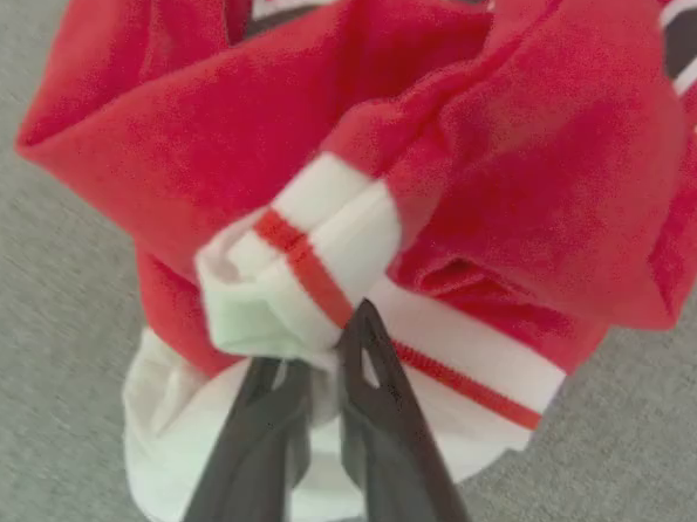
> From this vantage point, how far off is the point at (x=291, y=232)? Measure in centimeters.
Approximately 6 cm
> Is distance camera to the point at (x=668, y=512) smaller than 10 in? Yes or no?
Yes
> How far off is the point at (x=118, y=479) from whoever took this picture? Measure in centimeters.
Approximately 14 cm
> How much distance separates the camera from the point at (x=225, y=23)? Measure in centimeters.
Approximately 10 cm
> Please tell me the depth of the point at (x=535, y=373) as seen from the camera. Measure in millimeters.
Approximately 101 mm
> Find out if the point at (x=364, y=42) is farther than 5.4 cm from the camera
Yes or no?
Yes
